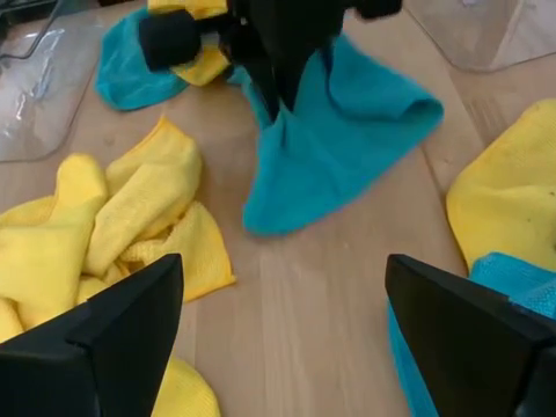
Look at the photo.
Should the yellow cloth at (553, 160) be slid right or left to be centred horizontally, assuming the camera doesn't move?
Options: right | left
left
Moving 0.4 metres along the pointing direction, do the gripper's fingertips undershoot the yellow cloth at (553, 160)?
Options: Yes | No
No
